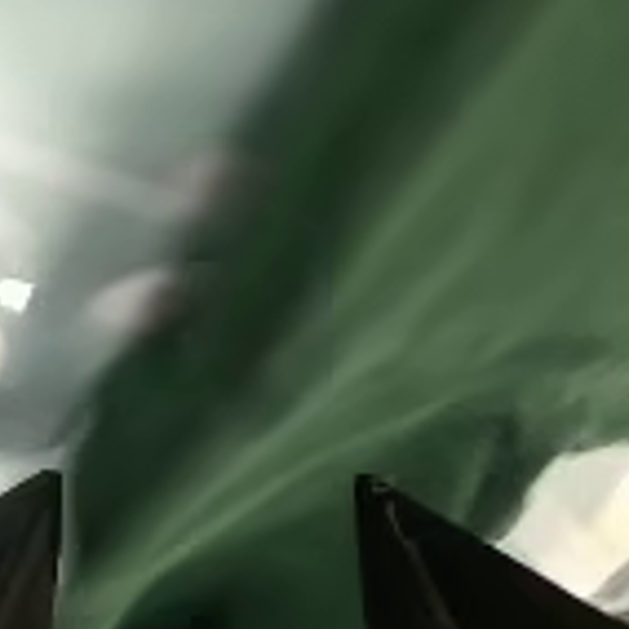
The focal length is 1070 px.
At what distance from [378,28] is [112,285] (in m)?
0.054

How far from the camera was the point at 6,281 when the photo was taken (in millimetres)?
145

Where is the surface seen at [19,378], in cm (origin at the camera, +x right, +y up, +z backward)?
(-4.5, -1.0, -16.0)

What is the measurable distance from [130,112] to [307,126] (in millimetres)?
32

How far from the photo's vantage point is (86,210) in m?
0.146

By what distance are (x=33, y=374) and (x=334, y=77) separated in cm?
6.4

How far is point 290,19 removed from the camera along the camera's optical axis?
145mm

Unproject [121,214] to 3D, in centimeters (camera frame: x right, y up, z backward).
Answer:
(-2.7, 1.4, -15.0)

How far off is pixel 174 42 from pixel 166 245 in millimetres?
35

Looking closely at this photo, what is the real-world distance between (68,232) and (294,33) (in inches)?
1.63

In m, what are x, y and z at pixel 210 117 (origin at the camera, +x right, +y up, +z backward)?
(-0.014, 0.027, -0.148)

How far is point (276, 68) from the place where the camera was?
0.492 feet

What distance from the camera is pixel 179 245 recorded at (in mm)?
162

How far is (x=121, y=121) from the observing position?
139 mm

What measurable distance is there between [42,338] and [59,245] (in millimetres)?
17

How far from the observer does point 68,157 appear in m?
0.137

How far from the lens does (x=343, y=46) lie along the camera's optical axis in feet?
0.509

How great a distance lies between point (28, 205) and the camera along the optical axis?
0.139 m
